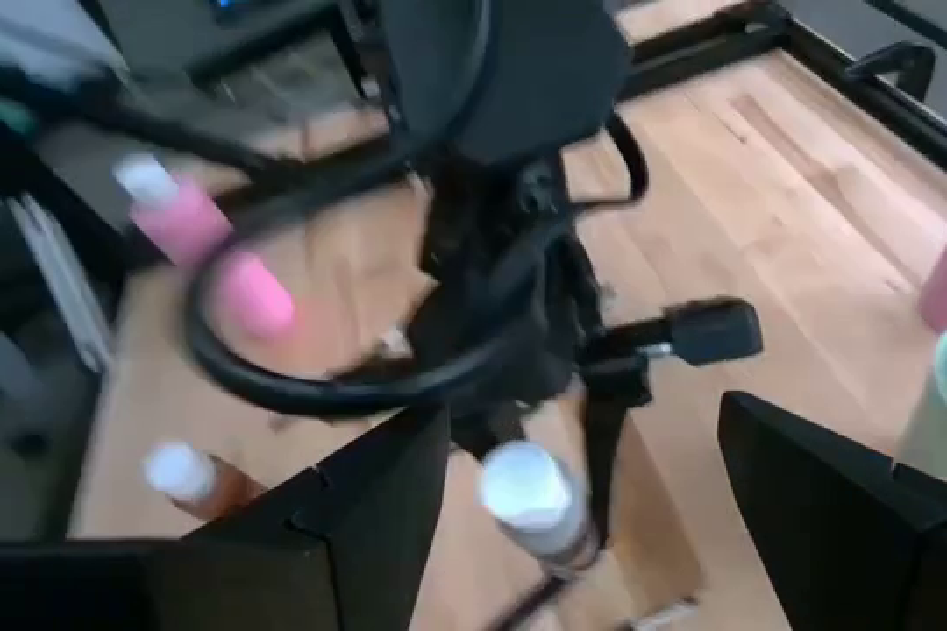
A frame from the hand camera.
[request] Would a ruler show the white cap located at <181, 472> as wider than 2 centimetres?
[reply] yes
[request] Please tell me the depth of the white cap located at <181, 472> as seen from the camera. I need it in cm. Tell me briefly.
[reply] Somewhere near 30.8 centimetres.
